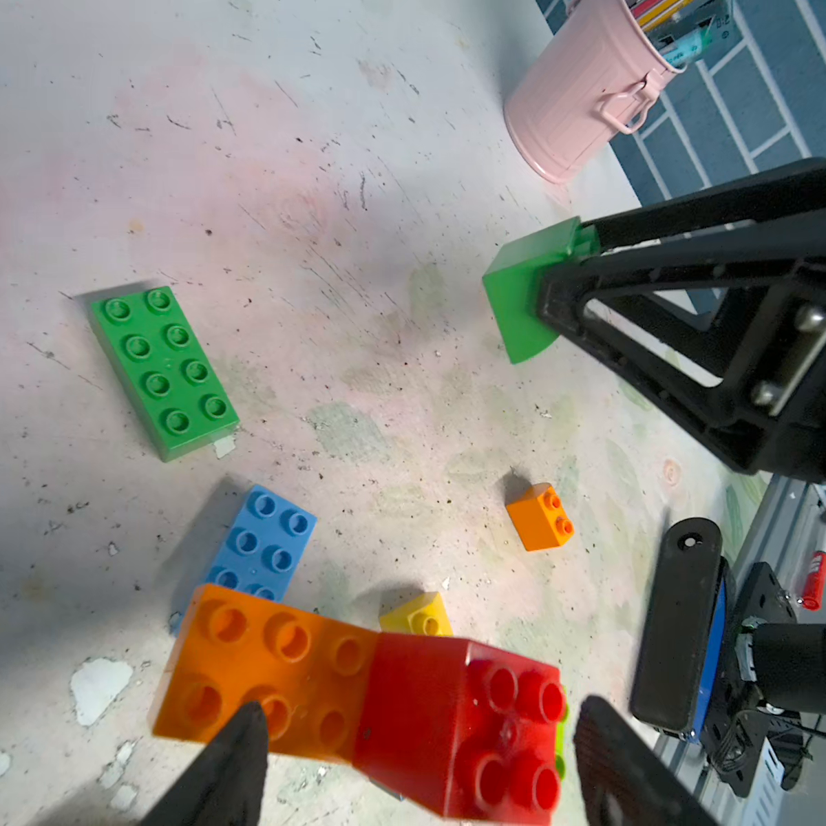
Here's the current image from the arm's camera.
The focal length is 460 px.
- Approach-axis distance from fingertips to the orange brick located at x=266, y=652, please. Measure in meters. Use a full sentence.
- The forward distance from the fingertips along the gripper's pointing direction to the orange brick located at x=266, y=652 is 0.017 meters.
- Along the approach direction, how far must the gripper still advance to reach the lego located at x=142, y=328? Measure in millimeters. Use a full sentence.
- To be level with the lego located at x=142, y=328, the gripper must still advance 128 millimeters.
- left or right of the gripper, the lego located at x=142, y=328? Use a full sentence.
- With respect to the fingers, the lego located at x=142, y=328 is located on the left.
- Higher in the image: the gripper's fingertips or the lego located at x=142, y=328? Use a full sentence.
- In the image, the lego located at x=142, y=328 appears higher than the gripper's fingertips.
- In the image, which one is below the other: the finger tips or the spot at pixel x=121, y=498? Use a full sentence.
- In the image, the finger tips are below the spot at pixel x=121, y=498.
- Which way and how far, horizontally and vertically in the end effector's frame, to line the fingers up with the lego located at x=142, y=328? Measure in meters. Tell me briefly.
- You'd move 0.116 meters to the left and 0.041 meters up.
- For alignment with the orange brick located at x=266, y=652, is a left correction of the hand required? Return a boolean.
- true
